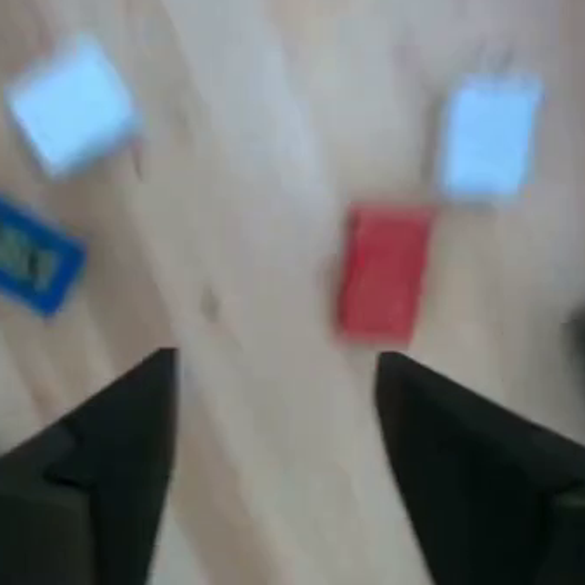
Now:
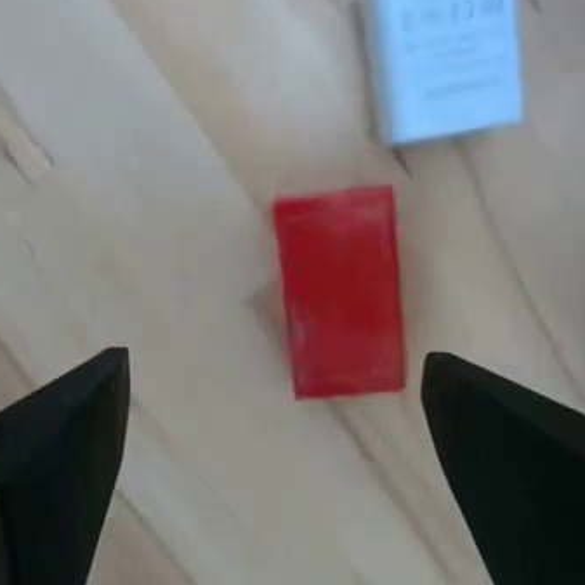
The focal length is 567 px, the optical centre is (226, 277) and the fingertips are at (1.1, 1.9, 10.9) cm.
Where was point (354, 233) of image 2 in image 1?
[402, 239]
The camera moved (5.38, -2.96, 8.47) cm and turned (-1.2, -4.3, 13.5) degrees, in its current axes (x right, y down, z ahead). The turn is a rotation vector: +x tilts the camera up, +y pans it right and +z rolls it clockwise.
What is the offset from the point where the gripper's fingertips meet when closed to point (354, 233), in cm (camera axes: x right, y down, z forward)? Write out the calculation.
In image 1: (402, 239)
Lens distortion: small
Corrected for the turn = (402, 239) rotated by (1.2, 4.3, -13.5) degrees = (434, 180)
Parallax in x = 434 − 354 = 80 px
Pixels from centre = 434 − 226 = 208 px
Depth = (focal length × move right − pixels from centre × move ahead) ÷ parallax = (567 × 5.38 − 208 × 8.47) ÷ 80 = (3050.46 − 1761.76) ÷ 80 = 1288.7 ÷ 80 = 16.1 cm
Right of the camera = (x − centre x) × depth ÷ focal length = (354 − 226) × 16.1 ÷ 567 = 3.6 cm
Down from the camera = (y − centre y) × depth ÷ focal length = (233 − 277) × 16.1 ÷ 567 = -1.2 cm
From the fingertips = (right, down, depth) − fingertips = (3.6, -1.2, 16.1) − (1.1, 1.9, 10.9) = (2.5, -3.1, 5.2) cm
Between the fingers? no
